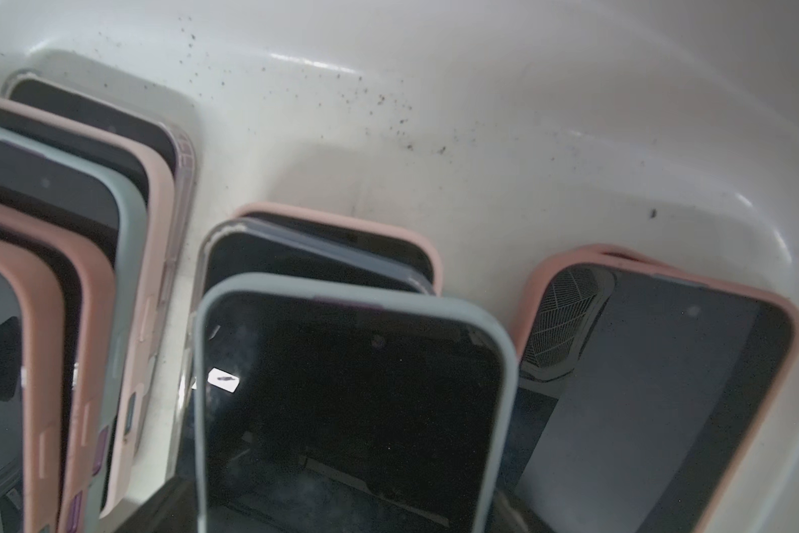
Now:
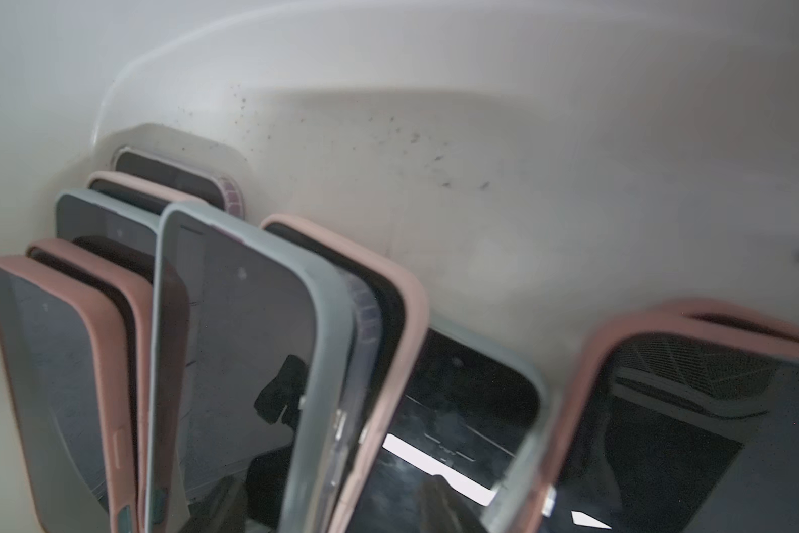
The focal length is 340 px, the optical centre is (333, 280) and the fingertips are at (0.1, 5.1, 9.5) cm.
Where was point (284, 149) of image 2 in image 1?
[241, 98]
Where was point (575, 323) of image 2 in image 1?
[512, 270]
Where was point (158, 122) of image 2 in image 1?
[68, 48]
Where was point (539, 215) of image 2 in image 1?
[485, 178]
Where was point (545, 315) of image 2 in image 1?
[490, 264]
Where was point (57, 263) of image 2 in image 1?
out of view
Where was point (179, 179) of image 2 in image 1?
[110, 121]
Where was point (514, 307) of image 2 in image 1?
[465, 259]
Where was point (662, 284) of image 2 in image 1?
[569, 235]
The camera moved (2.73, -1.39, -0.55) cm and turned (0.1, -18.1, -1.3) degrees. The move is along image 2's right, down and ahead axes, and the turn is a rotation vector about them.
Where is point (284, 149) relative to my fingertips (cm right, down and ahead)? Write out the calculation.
In image 1: (241, 98)
Lens distortion: small
Without the rotation = (241, 98) rotated by (-0.1, 18.1, 1.3) degrees = (355, 104)
Parallax in x = 355 - 284 = 71 px
Pixels from centre = 355 - 333 = 22 px
Depth = (focal length * move right - pixels from centre * move ahead) / parallax = (340 * 2.73 - 22 * (-0.55)) / 71 = (928.2 - (-12.1)) / 71 = 940.3 / 71 = 13.2 cm
Right of the camera ≈ -1.9 cm
Down from the camera ≈ -4.8 cm
Offset = (right, down, depth) - fingertips = (-1.9, -4.8, 13.2) - (0.1, 5.1, 9.5) = (-2.0, -9.9, 3.7) cm
Would closing now pinch that exact spot? no
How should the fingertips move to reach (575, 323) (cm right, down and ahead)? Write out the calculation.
In image 1: (512, 270)
Lens distortion: small
Without the rotation = (512, 270) rotated by (-0.1, 18.1, 1.3) degrees = (684, 275)
Parallax in x = 684 - 575 = 109 px
Pixels from centre = 684 - 333 = 351 px
Depth = (focal length * move right - pixels from centre * move ahead) / parallax = (340 * 2.73 - 351 * (-0.55)) / 109 = (928.2 - (-193.05)) / 109 = 1121.25 / 109 = 10.3 cm
Right of the camera = (x - centre x) * depth / focal length = (575 - 333) * 10.3 / 340 = 7.3 cm
Down from the camera = (y - centre y) * depth / focal length = (323 - 280) * 10.3 / 340 = 1.3 cm
Offset = (right, down, depth) - fingertips = (7.3, 1.3, 10.3) - (0.1, 5.1, 9.5) = (7.2, -3.8, 0.8) cm
Would closing now pinch that exact spot? no
